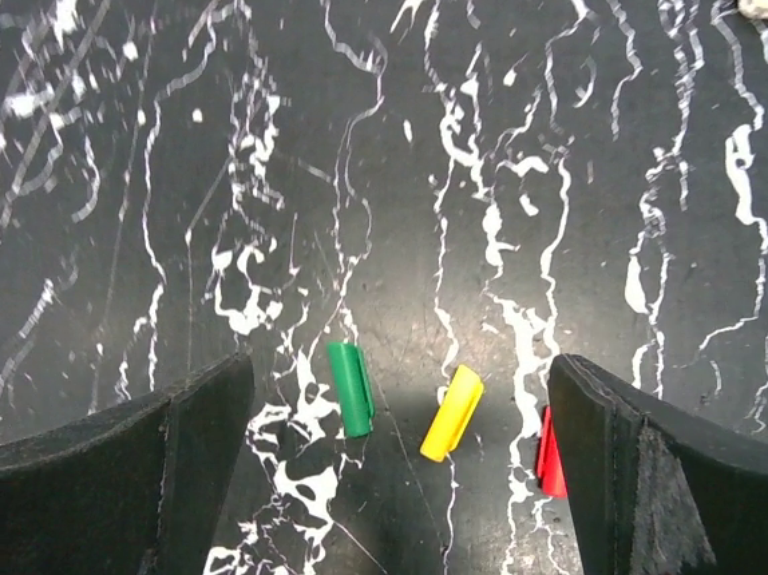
From the camera's view, which of the two is not the rightmost: the green cap located at column 345, row 356 or the red cap located at column 549, row 470?
=> the green cap
From this camera angle, which side of the red cap located at column 549, row 470 should you avoid searching to find the green cap located at column 345, row 356: left or right?
=> right
